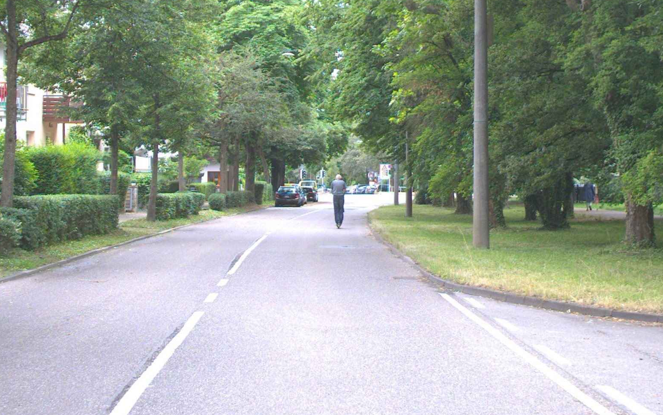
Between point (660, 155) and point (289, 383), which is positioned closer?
point (289, 383)

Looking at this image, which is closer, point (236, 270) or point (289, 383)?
point (289, 383)

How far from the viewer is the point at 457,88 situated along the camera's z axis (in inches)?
1694

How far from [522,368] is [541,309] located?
6514 millimetres

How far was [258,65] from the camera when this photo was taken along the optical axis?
77.5m

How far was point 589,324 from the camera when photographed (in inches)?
671

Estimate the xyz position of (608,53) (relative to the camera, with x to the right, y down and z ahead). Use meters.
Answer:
(5.42, -2.98, 28.73)

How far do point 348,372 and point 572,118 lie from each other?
23.4m

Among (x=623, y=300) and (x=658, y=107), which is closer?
(x=623, y=300)

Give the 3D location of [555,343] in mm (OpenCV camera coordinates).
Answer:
(2235, 1352, 14682)

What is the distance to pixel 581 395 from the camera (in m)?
10.8

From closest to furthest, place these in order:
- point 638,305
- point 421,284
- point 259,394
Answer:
point 259,394
point 638,305
point 421,284

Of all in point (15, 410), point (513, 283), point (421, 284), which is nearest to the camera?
point (15, 410)

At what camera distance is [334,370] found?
39.8 feet

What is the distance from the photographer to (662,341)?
49.3ft

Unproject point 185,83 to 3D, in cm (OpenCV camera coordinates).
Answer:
(-411, -345, 4130)

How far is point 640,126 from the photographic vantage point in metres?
29.3

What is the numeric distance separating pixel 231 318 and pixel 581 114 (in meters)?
21.6

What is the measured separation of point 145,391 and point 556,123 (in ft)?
82.1

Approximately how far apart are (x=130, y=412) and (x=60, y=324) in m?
6.14

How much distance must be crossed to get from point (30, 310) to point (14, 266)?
763 centimetres

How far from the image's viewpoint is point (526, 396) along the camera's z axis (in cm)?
1071

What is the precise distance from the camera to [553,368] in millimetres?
12454
